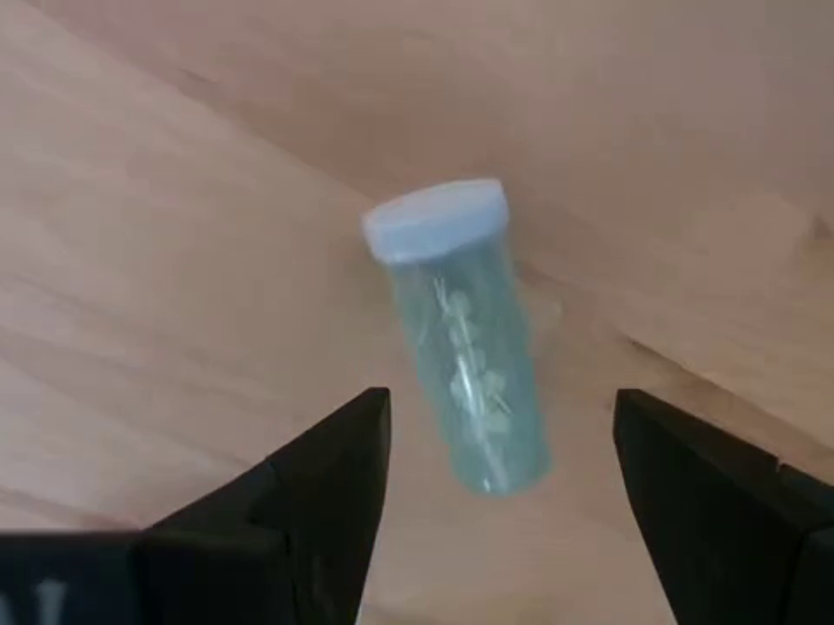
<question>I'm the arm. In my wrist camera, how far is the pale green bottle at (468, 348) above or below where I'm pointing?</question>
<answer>Should be 0.6 cm up.</answer>
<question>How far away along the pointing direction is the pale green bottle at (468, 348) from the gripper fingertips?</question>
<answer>1.5 cm in the pointing direction.</answer>
